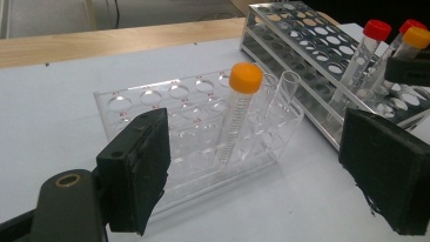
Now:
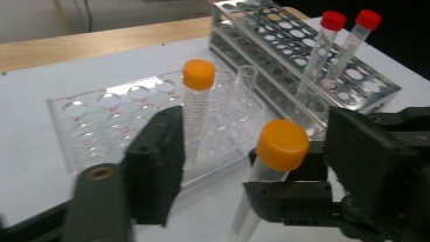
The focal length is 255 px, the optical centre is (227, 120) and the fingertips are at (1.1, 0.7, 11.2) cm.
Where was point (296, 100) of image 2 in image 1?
[330, 107]
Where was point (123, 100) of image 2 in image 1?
[165, 98]
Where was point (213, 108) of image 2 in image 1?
[250, 112]
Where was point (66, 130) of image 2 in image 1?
[110, 124]
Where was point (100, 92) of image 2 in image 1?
[142, 88]
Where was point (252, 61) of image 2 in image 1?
[285, 65]
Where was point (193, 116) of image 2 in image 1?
[235, 119]
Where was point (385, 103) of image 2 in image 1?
[424, 117]
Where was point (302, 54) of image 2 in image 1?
[338, 61]
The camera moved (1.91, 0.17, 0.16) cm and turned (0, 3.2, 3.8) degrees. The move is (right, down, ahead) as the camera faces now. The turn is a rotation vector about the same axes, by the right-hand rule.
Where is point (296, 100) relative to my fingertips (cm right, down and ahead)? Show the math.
Match in image 1: (330, 107)
Lens distortion: small
With the camera's turn undone = (330, 107) rotated by (0, -3.2, -3.8) degrees = (313, 101)
Parallax in x = 313 - 296 = 17 px
Pixels from centre = 313 - 227 = 86 px
Depth = (focal length * move right - pixels from centre * move ahead) / parallax = (255 * 1.91 - 86 * 0.16) / 17 = (487.05 - 13.76) / 17 = 473.29 / 17 = 27.8 cm
Right of the camera = (x - centre x) * depth / focal length = (296 - 227) * 27.8 / 255 = 7.5 cm
Down from the camera = (y - centre y) * depth / focal length = (100 - 120) * 27.8 / 255 = -2.2 cm
Offset = (right, down, depth) - fingertips = (7.5, -2.2, 27.8) - (1.1, 0.7, 11.2) = (6.4, -2.9, 16.6) cm
Is that point where the fingertips would close? no
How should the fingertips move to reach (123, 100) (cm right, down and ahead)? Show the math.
Match in image 1: (165, 98)
Lens distortion: small
With the camera's turn undone = (165, 98) rotated by (0, -3.2, -3.8) degrees = (148, 102)
Parallax in x = 148 - 123 = 25 px
Pixels from centre = 148 - 227 = -79 px
Depth = (focal length * move right - pixels from centre * move ahead) / parallax = (255 * 1.91 - (-79) * 0.16) / 25 = (487.05 - (-12.64)) / 25 = 499.69 / 25 = 20.0 cm
Right of the camera = (x - centre x) * depth / focal length = (123 - 227) * 20.0 / 255 = -8.2 cm
Down from the camera = (y - centre y) * depth / focal length = (100 - 120) * 20.0 / 255 = -1.6 cm
Offset = (right, down, depth) - fingertips = (-8.2, -1.6, 20.0) - (1.1, 0.7, 11.2) = (-9.3, -2.3, 8.8) cm
Is that point where the fingertips would close? no
